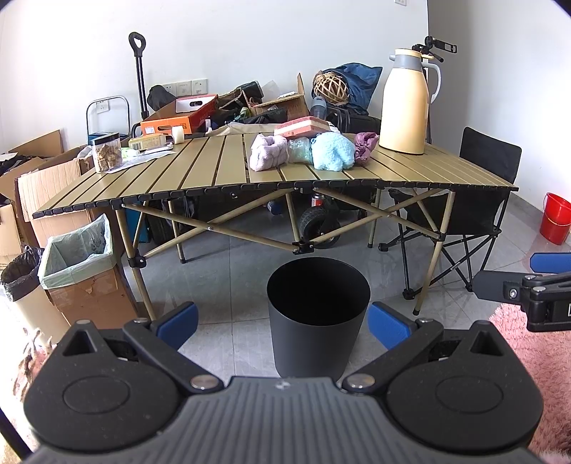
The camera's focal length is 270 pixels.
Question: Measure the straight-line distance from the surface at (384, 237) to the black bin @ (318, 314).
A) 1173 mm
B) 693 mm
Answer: B

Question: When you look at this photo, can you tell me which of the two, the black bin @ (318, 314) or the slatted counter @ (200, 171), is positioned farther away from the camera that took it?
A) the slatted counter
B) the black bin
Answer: B

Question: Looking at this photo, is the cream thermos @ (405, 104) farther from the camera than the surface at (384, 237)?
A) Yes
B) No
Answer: B

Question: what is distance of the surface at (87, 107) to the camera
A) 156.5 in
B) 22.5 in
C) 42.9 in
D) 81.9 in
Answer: C

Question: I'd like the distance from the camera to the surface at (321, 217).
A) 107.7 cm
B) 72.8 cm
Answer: A

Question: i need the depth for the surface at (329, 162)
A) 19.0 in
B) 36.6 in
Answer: A

